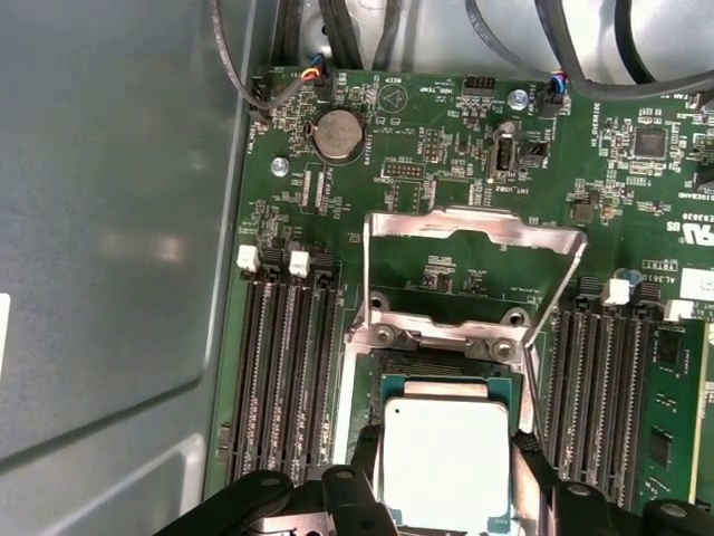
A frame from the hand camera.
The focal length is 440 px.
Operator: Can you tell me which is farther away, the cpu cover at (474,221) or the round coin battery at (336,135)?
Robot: the round coin battery
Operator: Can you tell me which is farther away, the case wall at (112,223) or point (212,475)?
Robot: point (212,475)
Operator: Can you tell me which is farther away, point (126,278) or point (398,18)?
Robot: point (398,18)
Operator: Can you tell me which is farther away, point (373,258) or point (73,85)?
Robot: point (373,258)
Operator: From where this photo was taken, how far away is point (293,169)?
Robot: 7.3 in
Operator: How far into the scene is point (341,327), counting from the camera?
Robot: 7.0 in
